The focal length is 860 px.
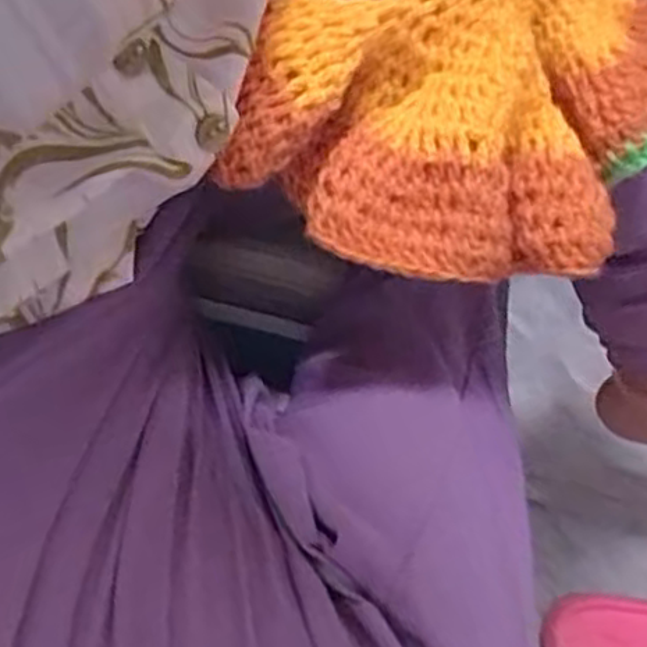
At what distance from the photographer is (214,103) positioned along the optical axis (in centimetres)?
29.7

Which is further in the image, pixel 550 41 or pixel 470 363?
pixel 470 363

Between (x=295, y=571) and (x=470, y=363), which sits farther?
(x=470, y=363)

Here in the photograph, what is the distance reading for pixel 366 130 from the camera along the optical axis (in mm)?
315

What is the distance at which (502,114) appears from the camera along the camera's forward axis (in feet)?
1.021

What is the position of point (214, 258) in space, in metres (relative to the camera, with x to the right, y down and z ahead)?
(-0.061, -0.037, 0.489)

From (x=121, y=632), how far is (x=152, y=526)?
3.6cm

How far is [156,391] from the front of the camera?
0.350 metres

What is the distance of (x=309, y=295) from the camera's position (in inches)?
18.96

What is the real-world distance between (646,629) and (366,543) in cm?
72.1

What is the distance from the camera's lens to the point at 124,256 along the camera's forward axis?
1.158 feet

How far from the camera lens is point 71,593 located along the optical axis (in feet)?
0.954

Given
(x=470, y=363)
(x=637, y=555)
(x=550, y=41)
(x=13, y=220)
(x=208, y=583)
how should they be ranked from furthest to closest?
(x=637, y=555), (x=470, y=363), (x=550, y=41), (x=208, y=583), (x=13, y=220)

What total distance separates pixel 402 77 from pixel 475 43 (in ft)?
0.107

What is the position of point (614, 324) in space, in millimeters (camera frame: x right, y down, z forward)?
(199, 0, 586)

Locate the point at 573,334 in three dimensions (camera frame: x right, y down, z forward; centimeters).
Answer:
(28.6, 1.2, 98.3)

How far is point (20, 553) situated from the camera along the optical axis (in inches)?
11.83

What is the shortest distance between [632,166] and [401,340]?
130 mm

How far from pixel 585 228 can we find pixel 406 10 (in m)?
0.108

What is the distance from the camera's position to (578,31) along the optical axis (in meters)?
0.337

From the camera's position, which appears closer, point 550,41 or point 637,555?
point 550,41

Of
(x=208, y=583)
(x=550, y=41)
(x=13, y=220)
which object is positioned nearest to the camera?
(x=13, y=220)

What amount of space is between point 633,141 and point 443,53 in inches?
3.14
